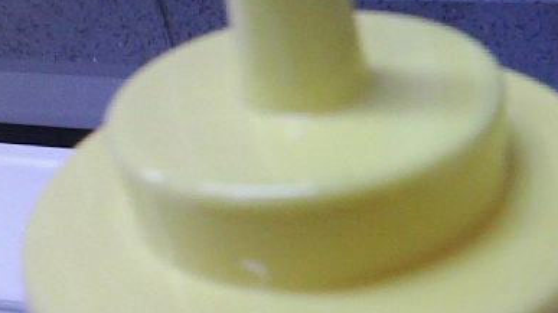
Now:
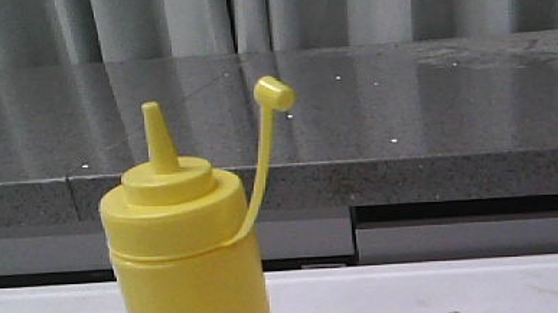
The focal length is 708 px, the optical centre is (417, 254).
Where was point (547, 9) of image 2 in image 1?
out of view
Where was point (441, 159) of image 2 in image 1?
out of view
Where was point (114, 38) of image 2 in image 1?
out of view
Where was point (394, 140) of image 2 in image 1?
out of view
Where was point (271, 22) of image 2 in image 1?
out of view
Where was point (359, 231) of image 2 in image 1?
out of view
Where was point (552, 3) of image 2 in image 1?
out of view
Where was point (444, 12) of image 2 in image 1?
out of view
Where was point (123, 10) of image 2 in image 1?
out of view
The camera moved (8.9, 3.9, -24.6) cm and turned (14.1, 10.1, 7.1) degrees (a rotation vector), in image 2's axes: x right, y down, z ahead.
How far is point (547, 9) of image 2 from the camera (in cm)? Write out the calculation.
In image 1: out of view, so can't triangulate
Estimated depth ≈ 112.1 cm
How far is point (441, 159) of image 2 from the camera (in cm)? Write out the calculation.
In image 1: out of view, so can't triangulate
Estimated depth ≈ 55.9 cm
